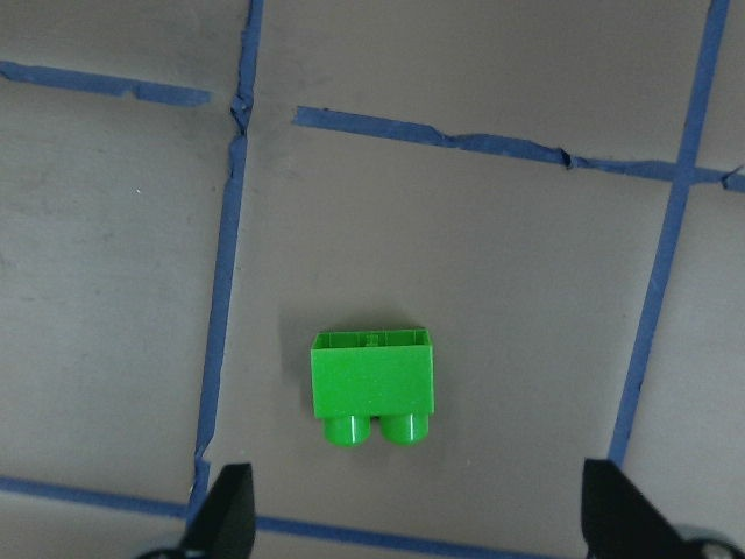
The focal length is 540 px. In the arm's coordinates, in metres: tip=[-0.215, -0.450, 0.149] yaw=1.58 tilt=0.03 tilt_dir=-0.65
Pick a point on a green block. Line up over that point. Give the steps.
Green block: at (374, 373)
Going straight down, the gripper lands at: (404, 367)
Error right in the image ≈ -0.015 m
Error up in the image ≈ -0.003 m
Image right, in the arm's axes = (cos(yaw), sin(yaw)) = (cos(1.58), sin(1.58)) = (-0.009, 1.000)
Image up, in the arm's axes = (-sin(yaw), cos(yaw)) = (-1.000, -0.009)
Move = error right · image right + error up · image up = -0.015 · (-0.009, 1.000) + (-0.003) · (-1.000, -0.009) = (0.003, -0.015) m
Goal = tip + move = (-0.215, -0.450) + (0.003, -0.015) = (-0.212, -0.465) m
Length of the move = √(0.003² + (-0.015)²) = 0.015 m
Already lined up (within 0.02 m)? 0.015 < 0.02, so yes
